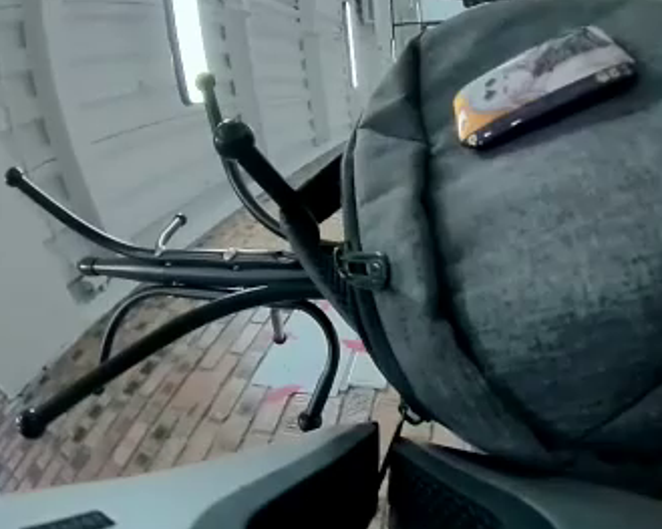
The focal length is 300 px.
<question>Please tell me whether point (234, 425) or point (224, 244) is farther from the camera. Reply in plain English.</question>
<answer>Looking at point (234, 425) and point (224, 244), the one further back is point (224, 244).</answer>
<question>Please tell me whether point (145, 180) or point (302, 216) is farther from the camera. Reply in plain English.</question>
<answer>Looking at point (145, 180) and point (302, 216), the one further back is point (145, 180).</answer>
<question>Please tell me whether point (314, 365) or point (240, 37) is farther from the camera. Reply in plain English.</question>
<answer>Looking at point (314, 365) and point (240, 37), the one further back is point (240, 37).</answer>
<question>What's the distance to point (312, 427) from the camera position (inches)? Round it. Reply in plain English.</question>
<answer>The distance between the lens and point (312, 427) is 10in.</answer>
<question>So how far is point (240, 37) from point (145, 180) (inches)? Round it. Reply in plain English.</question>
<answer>Going straight from point (240, 37) to point (145, 180) covers 58in.</answer>
